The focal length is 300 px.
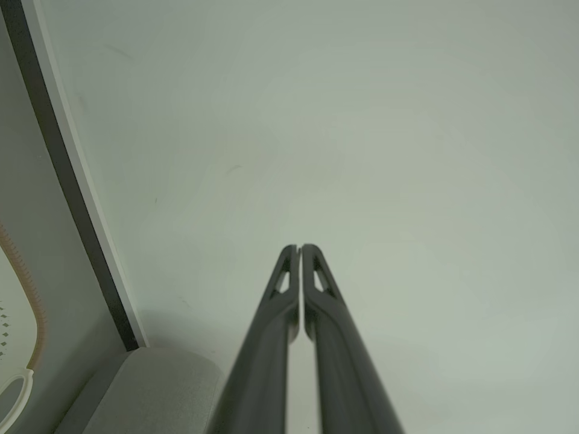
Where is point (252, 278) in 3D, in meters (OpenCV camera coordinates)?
(-0.091, 0.151, 0.721)

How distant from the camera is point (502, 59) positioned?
49.6 centimetres

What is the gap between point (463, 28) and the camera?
0.48 metres

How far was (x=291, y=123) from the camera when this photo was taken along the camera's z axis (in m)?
0.56

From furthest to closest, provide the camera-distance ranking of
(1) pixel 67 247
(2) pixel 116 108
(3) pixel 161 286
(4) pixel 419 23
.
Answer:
(3) pixel 161 286, (1) pixel 67 247, (2) pixel 116 108, (4) pixel 419 23

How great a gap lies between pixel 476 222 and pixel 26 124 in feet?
3.02

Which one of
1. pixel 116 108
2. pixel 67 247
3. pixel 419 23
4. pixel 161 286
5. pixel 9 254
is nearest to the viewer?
pixel 9 254

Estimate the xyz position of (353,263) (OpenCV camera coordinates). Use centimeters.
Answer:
(15.3, 11.0, 69.3)

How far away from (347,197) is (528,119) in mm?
361

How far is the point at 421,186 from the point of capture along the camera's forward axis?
60.4 centimetres

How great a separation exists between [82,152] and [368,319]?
0.77 metres

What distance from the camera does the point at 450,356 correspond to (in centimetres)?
82.2

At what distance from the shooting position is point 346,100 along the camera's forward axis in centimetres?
53.8

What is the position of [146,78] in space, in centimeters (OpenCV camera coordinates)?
(-25.4, -24.8, 52.9)

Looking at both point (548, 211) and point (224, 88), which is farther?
point (548, 211)

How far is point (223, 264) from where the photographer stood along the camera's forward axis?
707 mm

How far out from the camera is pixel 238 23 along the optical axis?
489 millimetres

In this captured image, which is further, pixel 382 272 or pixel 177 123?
pixel 382 272

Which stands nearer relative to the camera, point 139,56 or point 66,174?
point 139,56

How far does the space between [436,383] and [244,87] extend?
992mm

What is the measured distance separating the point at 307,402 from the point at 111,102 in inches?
38.05

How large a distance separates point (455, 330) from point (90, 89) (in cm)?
100.8

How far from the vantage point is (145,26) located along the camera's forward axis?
0.49 metres
